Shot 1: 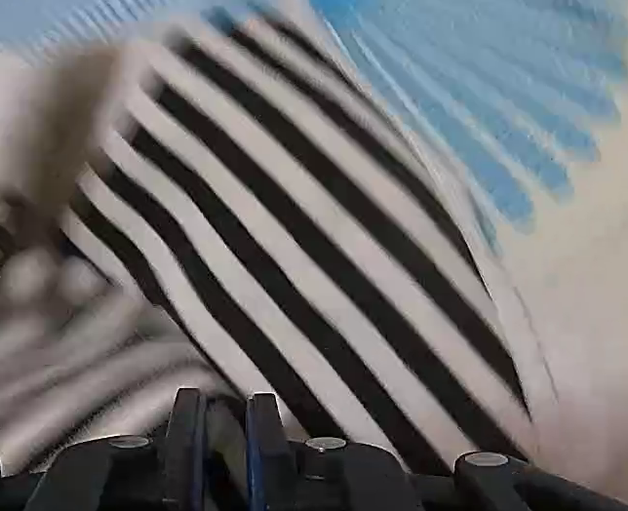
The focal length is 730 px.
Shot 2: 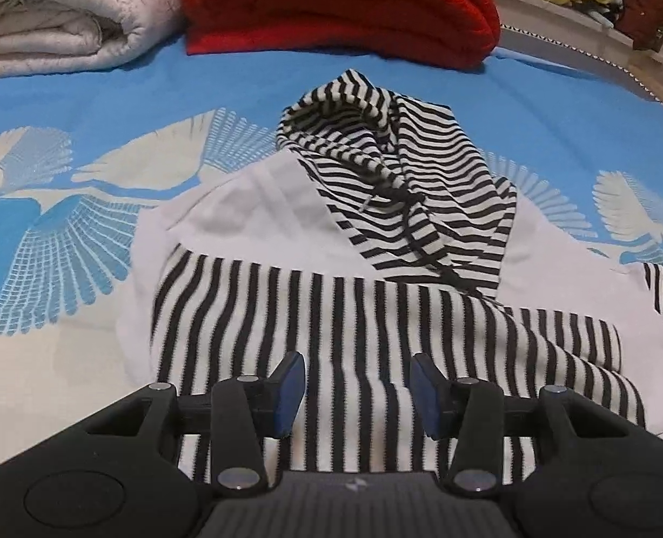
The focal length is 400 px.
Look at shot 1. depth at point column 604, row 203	8.6 inches
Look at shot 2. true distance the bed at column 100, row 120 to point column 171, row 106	3.9 inches
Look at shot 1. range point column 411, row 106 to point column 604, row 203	3.0 inches
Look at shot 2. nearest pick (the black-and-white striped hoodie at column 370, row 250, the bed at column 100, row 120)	The black-and-white striped hoodie
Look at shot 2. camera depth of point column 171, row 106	18.3 inches
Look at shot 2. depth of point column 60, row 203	12.9 inches
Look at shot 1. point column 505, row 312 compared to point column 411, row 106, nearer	Point column 505, row 312
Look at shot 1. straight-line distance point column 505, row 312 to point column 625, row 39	4.3 inches
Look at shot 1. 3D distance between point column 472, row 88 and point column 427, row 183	1.6 inches
